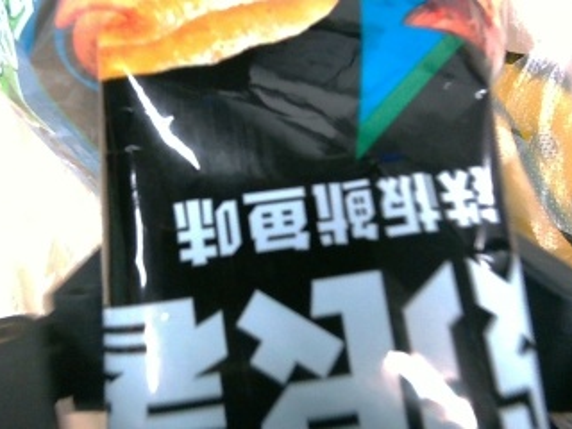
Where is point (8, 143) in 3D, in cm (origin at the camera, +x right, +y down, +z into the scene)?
(-9.6, -2.4, 13.0)

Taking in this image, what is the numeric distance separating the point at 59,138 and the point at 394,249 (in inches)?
3.05

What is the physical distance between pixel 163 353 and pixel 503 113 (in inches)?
5.51

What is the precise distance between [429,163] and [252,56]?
0.077ft

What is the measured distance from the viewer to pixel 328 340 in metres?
0.035

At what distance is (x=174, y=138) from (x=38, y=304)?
0.409 ft

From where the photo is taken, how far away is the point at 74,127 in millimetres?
70

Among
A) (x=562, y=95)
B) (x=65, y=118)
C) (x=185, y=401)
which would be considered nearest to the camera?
(x=185, y=401)

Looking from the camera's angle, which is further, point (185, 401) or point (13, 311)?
point (13, 311)

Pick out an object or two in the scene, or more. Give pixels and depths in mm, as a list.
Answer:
- black snack pack (301, 215): 39 mm

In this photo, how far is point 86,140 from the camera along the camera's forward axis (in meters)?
0.071

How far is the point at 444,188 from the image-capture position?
0.042 metres

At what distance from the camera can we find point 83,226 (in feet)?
0.439

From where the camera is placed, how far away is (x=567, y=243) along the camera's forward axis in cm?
12.5

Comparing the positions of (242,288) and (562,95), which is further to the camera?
(562,95)

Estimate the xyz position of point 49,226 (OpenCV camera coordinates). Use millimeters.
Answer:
(-83, 4, 133)

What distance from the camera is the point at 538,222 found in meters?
0.130

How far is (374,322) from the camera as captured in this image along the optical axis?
0.121ft
